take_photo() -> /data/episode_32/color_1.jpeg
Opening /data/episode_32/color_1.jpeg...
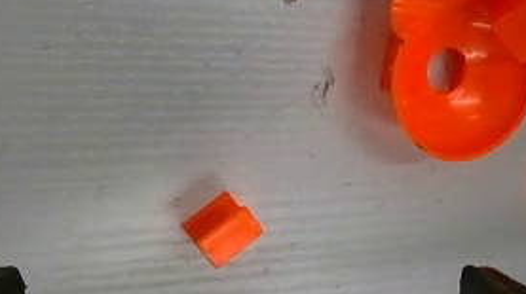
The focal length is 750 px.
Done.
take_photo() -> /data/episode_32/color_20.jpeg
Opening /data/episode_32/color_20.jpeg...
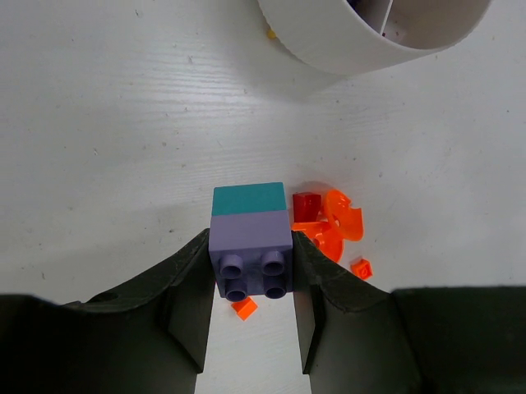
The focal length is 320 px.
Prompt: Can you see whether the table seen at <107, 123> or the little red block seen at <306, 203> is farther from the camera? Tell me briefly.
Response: Probably the little red block.

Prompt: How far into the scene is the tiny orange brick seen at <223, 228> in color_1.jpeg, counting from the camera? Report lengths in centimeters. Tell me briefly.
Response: Roughly 19.0 centimetres from the viewpoint.

